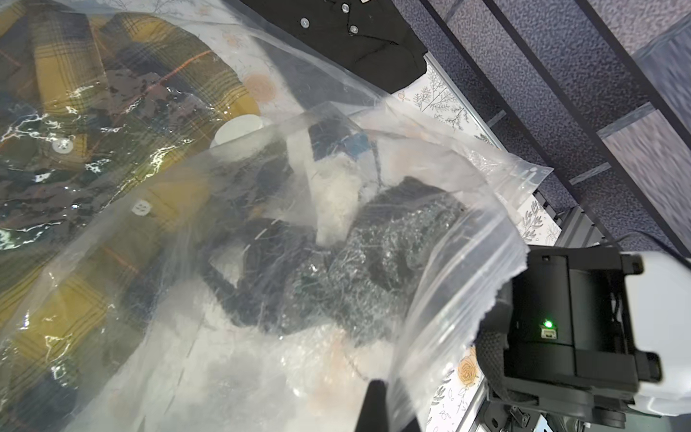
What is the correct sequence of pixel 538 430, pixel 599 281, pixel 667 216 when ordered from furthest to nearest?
1. pixel 667 216
2. pixel 538 430
3. pixel 599 281

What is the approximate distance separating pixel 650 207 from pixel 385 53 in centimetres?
47.1

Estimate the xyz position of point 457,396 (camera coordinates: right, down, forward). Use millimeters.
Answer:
(131, 195, 365)

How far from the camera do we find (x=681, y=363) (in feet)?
0.399

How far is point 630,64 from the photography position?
1.288 feet

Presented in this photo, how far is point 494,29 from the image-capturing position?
49.8cm

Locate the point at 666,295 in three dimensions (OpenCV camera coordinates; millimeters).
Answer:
(150, 35, 135)

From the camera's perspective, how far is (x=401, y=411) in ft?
0.256

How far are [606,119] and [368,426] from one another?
56.5 cm

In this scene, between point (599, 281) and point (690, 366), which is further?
point (599, 281)

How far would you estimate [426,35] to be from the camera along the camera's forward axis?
1.943 ft

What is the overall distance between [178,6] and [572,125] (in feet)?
1.885

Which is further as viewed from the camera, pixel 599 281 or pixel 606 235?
pixel 606 235

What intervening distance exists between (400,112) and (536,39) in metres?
0.237

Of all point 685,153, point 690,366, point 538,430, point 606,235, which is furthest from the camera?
point 606,235

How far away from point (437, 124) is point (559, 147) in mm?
229

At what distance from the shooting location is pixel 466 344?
9.9cm

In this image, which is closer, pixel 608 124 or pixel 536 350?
pixel 536 350

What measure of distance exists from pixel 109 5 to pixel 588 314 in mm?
503

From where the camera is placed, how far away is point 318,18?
45.8 centimetres

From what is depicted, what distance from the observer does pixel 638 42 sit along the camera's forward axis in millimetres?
376

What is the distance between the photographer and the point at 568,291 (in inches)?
6.20

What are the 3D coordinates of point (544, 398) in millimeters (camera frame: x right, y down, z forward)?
(98, 84, 150)
